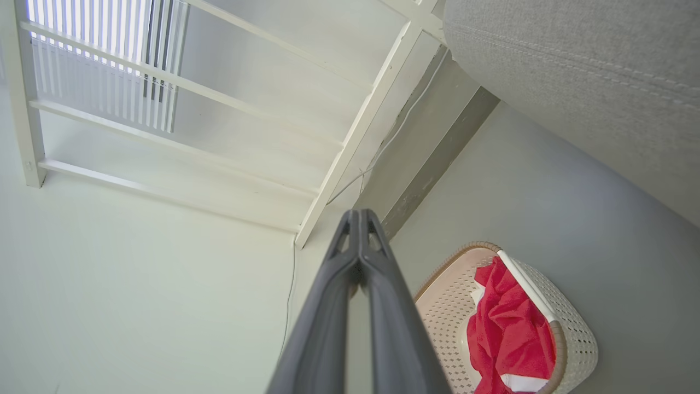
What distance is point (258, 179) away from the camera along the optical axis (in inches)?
40.21

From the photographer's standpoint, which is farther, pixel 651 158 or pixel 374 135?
pixel 374 135

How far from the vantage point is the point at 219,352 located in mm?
913

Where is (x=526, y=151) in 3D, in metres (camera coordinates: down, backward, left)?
(-0.089, -0.539, -0.358)

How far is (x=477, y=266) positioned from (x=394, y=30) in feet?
2.556

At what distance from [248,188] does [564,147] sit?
931 millimetres

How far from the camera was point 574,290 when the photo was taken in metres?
0.383

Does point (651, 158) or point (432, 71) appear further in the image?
point (432, 71)

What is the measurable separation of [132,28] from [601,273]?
3.516 feet

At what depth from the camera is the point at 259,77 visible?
915mm

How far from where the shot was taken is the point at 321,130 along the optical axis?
1046 millimetres

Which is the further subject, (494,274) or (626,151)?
(494,274)

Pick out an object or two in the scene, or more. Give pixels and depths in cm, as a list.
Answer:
- basket (574, 333): 29.8 cm

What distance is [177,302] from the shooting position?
87.3 cm

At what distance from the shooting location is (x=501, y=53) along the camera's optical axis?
0.263m

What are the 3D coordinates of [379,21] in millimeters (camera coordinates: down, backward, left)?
(-558, -849, -93)

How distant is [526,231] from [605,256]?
0.126 metres

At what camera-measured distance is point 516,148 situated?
1.849 ft
